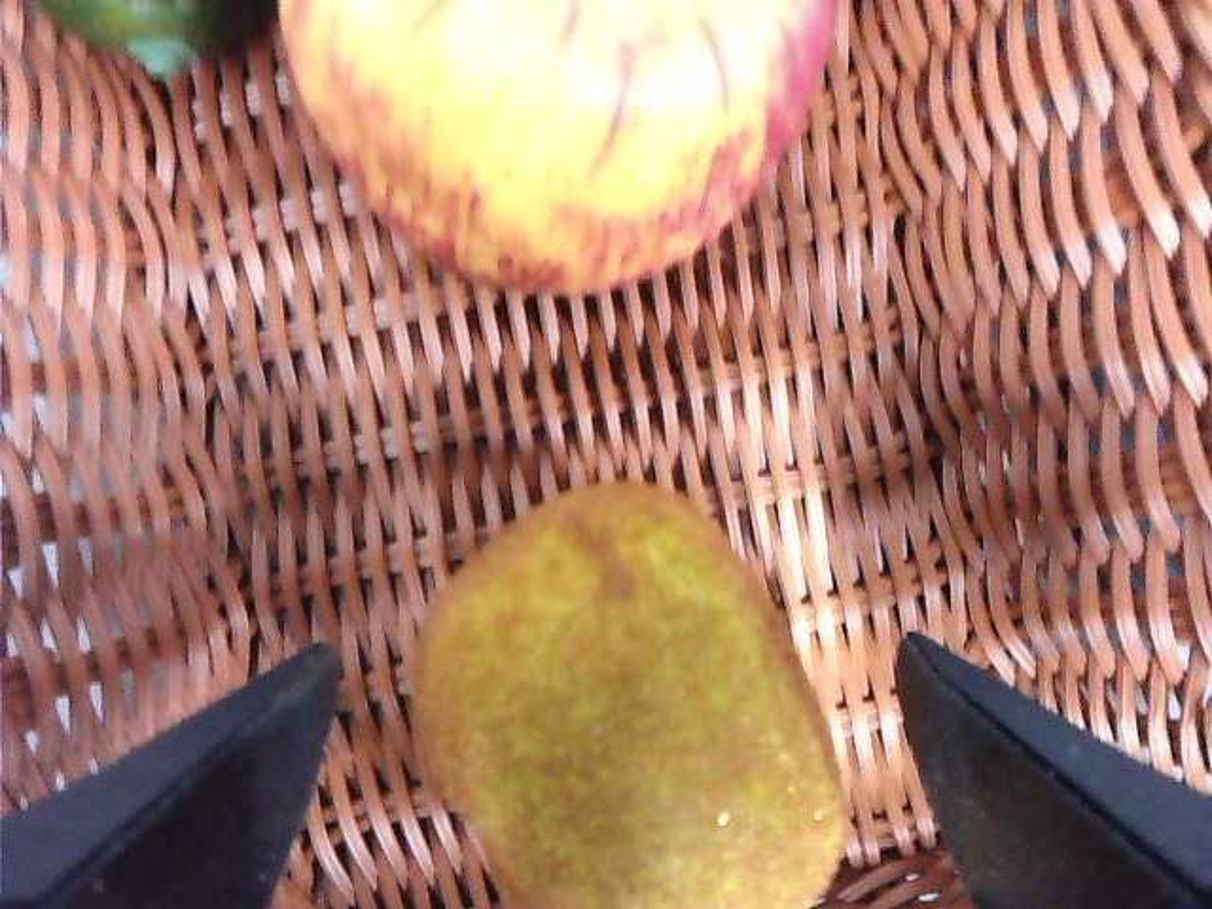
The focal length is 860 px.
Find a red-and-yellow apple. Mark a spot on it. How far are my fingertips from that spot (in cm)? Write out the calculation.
Where the fingertips would meet: pixel (627, 662), depth ≈ 12.3 cm
Red-and-yellow apple: pixel (559, 114), depth ≈ 9.4 cm
Ahead = object depth - fingertip depth = 9.4 - 12.3 = -2.9 cm
Right of the fingertips ≈ -0.8 cm
Down from the fingertips ≈ -6.7 cm
Distance = √(ahead² + right² + down²) = √((-2.9)² + (-0.8)² + (-6.7)²) = 7.3 cm
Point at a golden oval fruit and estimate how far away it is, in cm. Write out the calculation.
Pixel: (625, 703)
Edges: (413, 695), (815, 695)
Apparent span = 815 - 413 = 402 px
Real span ≈ 5.6 cm
Depth = focal length × real span / apparent span = 860 × 5.6 / 402 = 12.0 cm
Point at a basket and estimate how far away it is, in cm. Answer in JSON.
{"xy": [985, 379], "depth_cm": 14.7}
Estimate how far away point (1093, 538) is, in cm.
13.5
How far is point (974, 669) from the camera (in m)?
0.108
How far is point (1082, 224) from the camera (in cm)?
12.9
